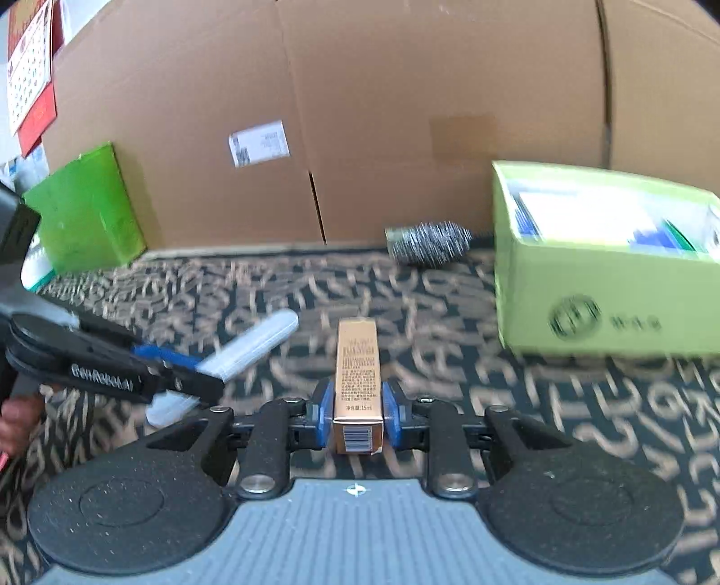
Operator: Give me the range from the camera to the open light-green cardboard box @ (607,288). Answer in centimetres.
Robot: 16.1 cm
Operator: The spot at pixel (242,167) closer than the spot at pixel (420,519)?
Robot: no
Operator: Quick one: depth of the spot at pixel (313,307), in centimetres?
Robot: 29.3 cm
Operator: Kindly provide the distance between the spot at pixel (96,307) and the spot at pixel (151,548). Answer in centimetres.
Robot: 46.1 cm
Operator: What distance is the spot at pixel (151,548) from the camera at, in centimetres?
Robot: 3.4 cm
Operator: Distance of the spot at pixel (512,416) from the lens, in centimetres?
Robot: 8.3 cm
